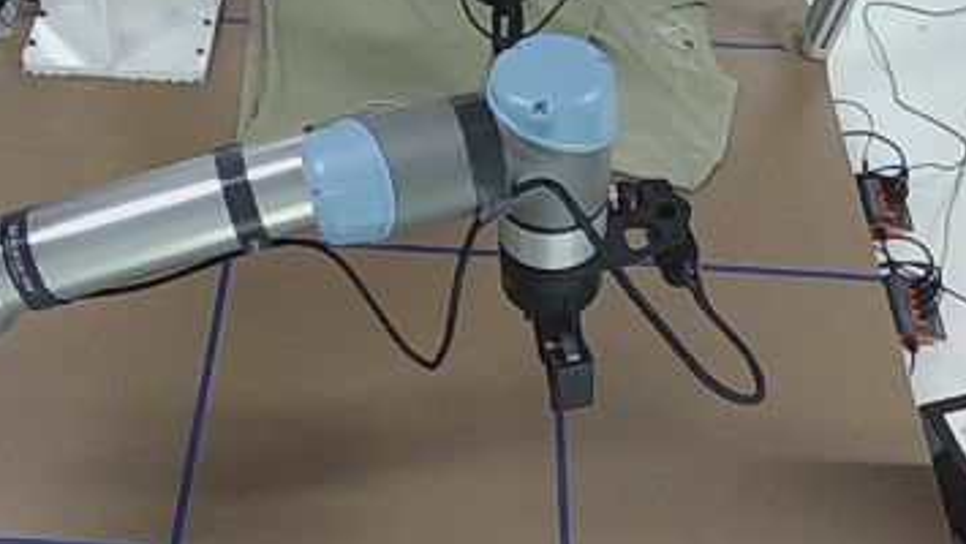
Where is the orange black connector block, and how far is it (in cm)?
(883, 191), 138.0 cm
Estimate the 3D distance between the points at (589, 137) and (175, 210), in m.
0.300
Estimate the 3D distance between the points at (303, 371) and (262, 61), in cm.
51.0
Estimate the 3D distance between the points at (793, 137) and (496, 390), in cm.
57.8
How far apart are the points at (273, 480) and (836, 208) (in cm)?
79.5
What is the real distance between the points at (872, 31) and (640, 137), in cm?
56.9
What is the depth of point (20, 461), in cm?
108.4
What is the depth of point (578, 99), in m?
0.572
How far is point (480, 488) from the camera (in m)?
1.066
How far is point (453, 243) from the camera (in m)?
1.251
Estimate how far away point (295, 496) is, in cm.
106.1
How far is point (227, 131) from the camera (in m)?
1.367
